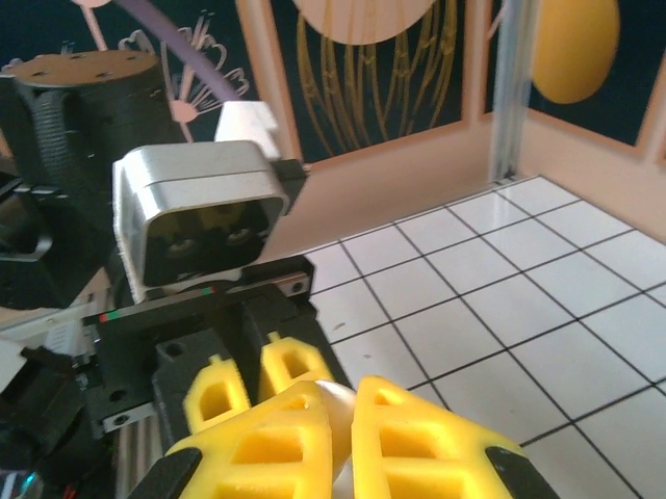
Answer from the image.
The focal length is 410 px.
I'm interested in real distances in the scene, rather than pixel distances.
distance from the spot at (356, 215) to the spot at (119, 437) is roughly 20.0 inches
The estimated depth of the spot at (463, 244) from the camera is 25.1 inches.
The depth at the spot at (114, 405) is 6.2 inches.
Of the spot at (522, 42) and the spot at (119, 437), the more remote from the camera is the spot at (522, 42).
The distance between the lens and the spot at (545, 62) is 26.2 inches.
Measured from the camera, the spot at (356, 215) is 30.4 inches away.
The estimated depth of the spot at (99, 149) from the camera is 7.0 inches.
